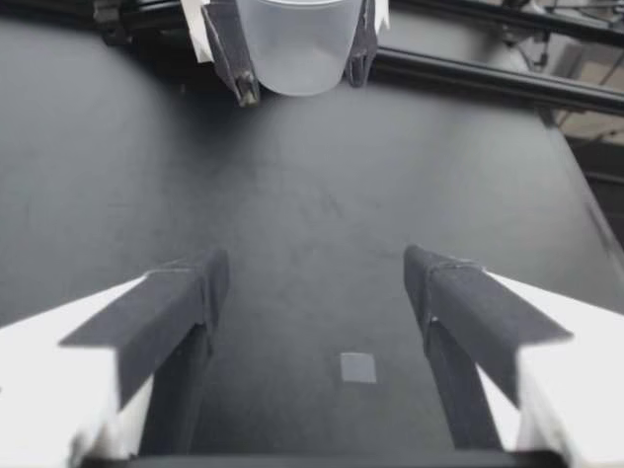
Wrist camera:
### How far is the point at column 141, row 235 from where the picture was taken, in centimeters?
about 37.1 cm

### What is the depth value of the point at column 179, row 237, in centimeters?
about 37.6 cm

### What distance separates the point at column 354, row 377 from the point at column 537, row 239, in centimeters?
about 18.7 cm

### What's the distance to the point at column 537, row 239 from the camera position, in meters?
about 0.438 m

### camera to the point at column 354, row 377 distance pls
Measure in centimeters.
about 33.2 cm

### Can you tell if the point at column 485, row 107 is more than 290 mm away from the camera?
yes

